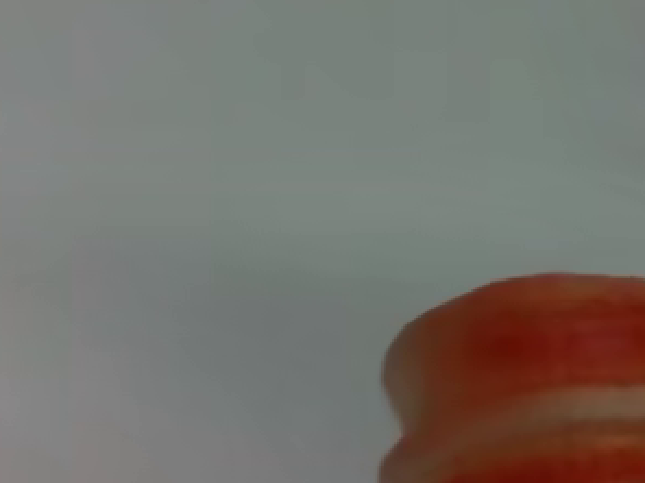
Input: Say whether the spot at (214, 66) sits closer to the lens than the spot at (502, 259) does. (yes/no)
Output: no
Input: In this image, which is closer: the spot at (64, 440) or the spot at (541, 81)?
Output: spot at (64, 440)
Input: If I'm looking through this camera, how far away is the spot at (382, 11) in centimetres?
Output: 50.9
